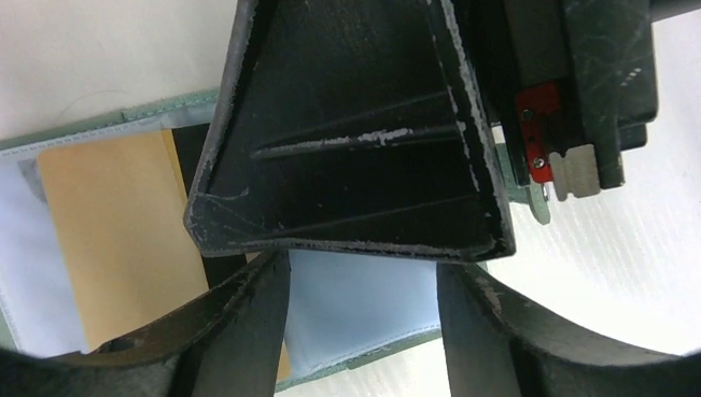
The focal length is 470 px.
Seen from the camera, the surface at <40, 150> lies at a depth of 13.7 cm.
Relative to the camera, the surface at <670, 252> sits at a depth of 18.5 cm.
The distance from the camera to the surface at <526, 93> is 7.6 cm.
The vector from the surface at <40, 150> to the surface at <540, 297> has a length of 17.6 cm.
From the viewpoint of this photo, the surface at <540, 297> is 17.7 cm away.
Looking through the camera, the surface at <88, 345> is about 13.6 cm away.
